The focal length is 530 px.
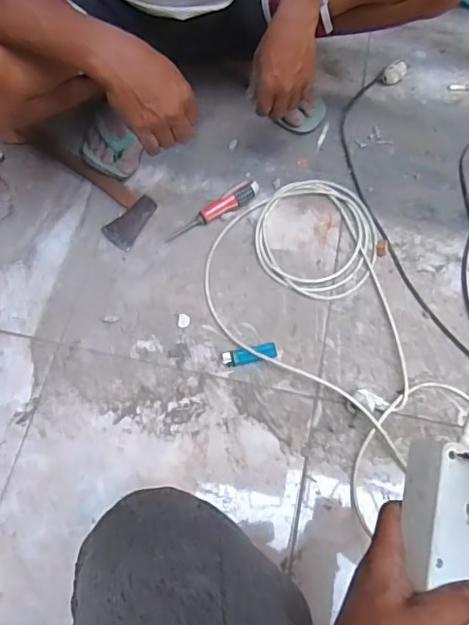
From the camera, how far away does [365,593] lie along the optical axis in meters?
0.362

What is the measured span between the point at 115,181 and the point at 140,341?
0.296 metres

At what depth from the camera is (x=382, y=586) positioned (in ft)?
1.185

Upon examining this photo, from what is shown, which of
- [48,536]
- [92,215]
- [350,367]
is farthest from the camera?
[92,215]

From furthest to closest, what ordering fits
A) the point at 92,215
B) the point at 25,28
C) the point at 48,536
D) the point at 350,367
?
the point at 92,215
the point at 350,367
the point at 48,536
the point at 25,28

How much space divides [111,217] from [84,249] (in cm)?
7.3

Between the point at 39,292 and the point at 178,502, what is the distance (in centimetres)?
55.9

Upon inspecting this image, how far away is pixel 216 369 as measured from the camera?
79.3 cm

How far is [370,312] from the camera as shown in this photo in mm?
823

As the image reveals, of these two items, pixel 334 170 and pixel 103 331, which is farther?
pixel 334 170

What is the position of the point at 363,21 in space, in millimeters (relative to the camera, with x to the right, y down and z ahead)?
(191, -429, 759)

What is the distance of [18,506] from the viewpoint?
727 millimetres

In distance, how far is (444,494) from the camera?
0.375 m

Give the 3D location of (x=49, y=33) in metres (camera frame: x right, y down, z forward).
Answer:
(-0.209, -0.316, 0.578)

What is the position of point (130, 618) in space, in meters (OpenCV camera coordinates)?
(-0.067, 0.197, 0.351)

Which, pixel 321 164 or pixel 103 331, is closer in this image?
pixel 103 331

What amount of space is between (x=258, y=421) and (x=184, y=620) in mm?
418

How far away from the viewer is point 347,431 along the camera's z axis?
2.479ft

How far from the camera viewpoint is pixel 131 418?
76.8 centimetres

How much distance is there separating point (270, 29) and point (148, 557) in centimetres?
68.5

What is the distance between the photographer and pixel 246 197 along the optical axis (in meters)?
0.883

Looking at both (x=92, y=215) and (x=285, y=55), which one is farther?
(x=92, y=215)

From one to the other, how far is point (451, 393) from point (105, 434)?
50.0cm
